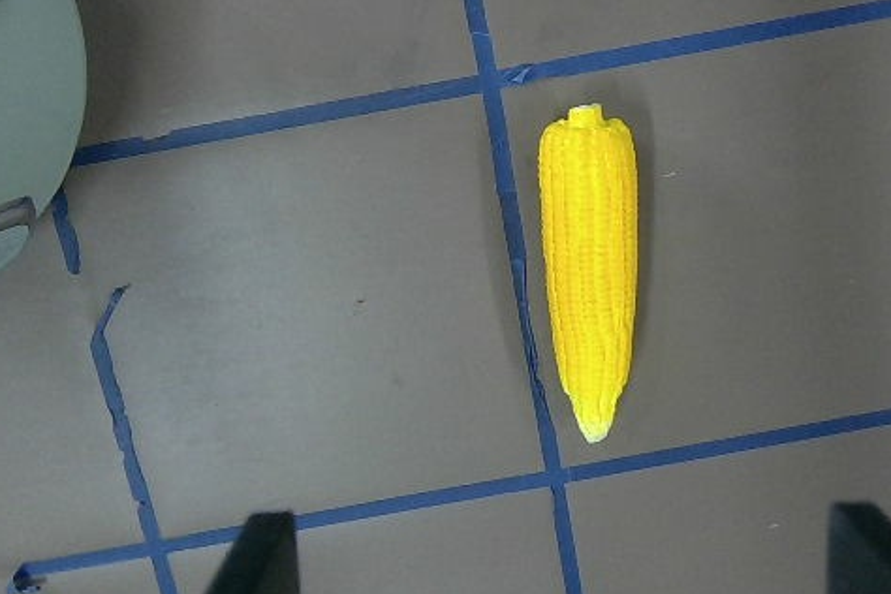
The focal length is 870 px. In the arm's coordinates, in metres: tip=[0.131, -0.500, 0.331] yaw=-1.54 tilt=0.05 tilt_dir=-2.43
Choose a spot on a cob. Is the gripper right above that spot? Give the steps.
Cob: at (587, 149)
Where the gripper would land: (498, 229)
Gap right in the image ~ 0.044 m
Gap up in the image ~ 0.048 m
Image right, in the arm's axes = (cos(yaw), sin(yaw)) = (cos(-1.54), sin(-1.54)) = (0.031, -1.000)
Image up, in the arm's axes = (-sin(yaw), cos(yaw)) = (1.000, 0.031)
Move = gap right * image right + gap up * image up = 0.044 * (0.031, -1.000) + 0.048 * (1.000, 0.031) = (0.049, -0.043) m
New position = tip + move = (0.131, -0.500) + (0.049, -0.043) = (0.180, -0.543) m
Length of the move = sqrt(0.049**2 + (-0.043)**2) = 0.065 m
Lined up (within 0.02 m)? 0.065 >= 0.02, so no
